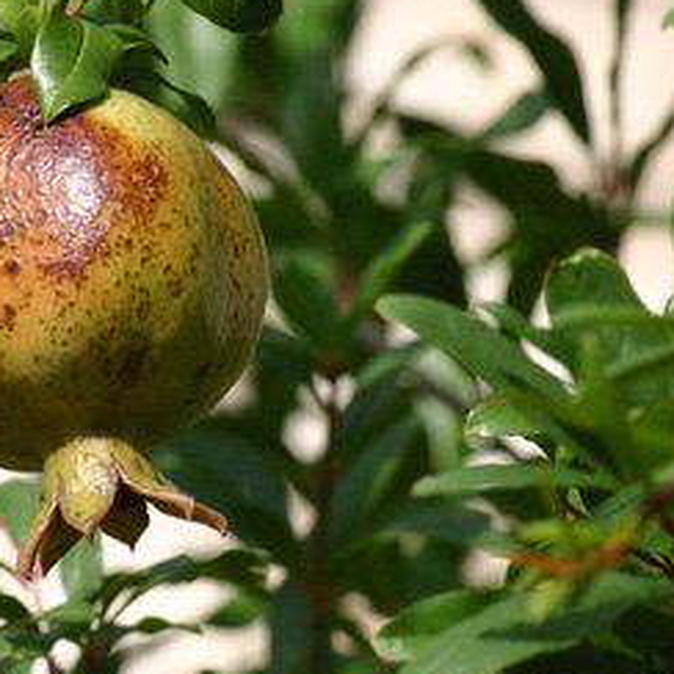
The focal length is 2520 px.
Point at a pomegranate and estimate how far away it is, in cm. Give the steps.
Position in the image: (67, 299)
Edge pixels: (17, 78), (117, 537)
Size in pixels = √((117 - 17)² + (537 - 78)²) = 470 px
Real size ≈ 8.9 cm
Depth = focal length · real size / size in pixels = 2520 · 8.9 / 470 = 47.7 cm
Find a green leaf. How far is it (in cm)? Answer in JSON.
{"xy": [498, 647], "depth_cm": 44.6}
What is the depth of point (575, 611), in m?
0.450
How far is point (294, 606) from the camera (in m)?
0.684
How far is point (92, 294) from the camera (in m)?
0.468
